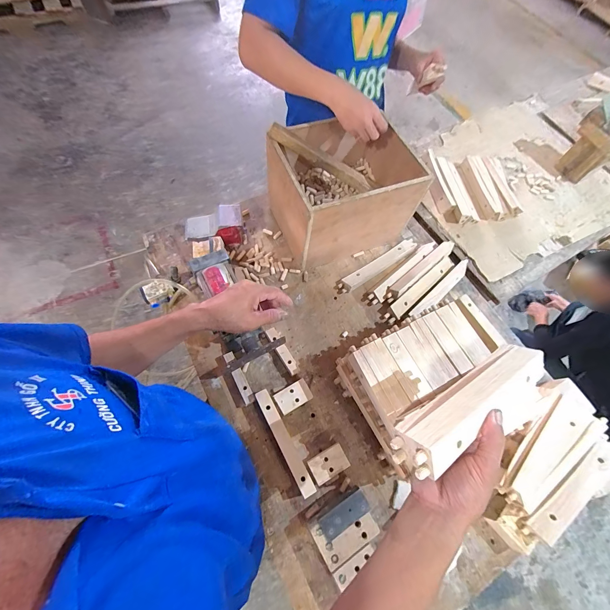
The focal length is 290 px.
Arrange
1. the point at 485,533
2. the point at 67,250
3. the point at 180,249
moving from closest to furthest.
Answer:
the point at 485,533, the point at 180,249, the point at 67,250

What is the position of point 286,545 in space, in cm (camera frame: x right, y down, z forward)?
(-3.5, 46.0, 55.8)

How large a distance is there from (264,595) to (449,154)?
1808mm

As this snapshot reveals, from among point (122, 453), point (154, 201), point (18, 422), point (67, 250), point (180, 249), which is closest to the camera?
point (18, 422)

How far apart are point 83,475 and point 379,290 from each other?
701mm

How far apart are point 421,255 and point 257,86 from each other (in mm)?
2308

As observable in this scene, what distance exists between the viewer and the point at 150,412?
11.93 inches

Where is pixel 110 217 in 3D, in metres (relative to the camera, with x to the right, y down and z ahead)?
(-1.214, -0.543, 1.821)

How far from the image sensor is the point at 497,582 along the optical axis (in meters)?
1.156

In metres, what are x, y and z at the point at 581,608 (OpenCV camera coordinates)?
(1.112, 1.221, 1.176)

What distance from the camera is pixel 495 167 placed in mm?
998

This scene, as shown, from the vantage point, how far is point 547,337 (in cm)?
125.7

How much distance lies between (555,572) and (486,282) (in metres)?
1.350

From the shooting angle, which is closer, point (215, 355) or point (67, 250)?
point (215, 355)

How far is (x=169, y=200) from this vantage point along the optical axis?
6.073 ft

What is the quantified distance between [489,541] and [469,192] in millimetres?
948

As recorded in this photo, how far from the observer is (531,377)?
0.392m

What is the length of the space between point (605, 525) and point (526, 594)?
50.8 centimetres

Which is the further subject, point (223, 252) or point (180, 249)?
point (180, 249)

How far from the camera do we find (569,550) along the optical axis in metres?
1.253

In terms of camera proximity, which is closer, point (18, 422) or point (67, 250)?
point (18, 422)

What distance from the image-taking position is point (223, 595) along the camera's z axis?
0.274 metres

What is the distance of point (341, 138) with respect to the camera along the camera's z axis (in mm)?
779
